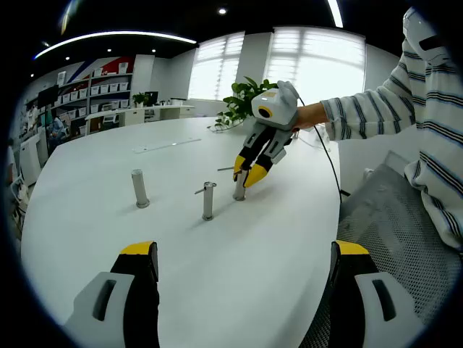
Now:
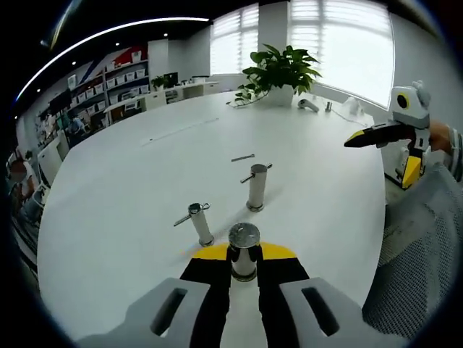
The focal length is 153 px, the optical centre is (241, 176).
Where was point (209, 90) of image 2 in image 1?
[184, 114]
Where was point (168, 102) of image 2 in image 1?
[145, 121]
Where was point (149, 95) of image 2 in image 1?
[129, 110]
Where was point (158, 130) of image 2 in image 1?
[149, 143]
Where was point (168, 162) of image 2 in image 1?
[165, 167]
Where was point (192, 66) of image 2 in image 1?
[172, 87]
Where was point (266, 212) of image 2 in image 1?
[247, 202]
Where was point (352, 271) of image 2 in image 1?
[316, 239]
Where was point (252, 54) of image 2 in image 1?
[233, 84]
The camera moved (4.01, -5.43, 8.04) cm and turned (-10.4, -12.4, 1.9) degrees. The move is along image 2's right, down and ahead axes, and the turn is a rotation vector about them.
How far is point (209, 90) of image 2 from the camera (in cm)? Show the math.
In image 1: (184, 114)
Lens distortion: too large to triangulate
Depth ≈ 277.5 cm
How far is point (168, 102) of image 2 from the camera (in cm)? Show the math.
In image 1: (145, 121)
Lens distortion: too large to triangulate
Depth ≈ 345.7 cm
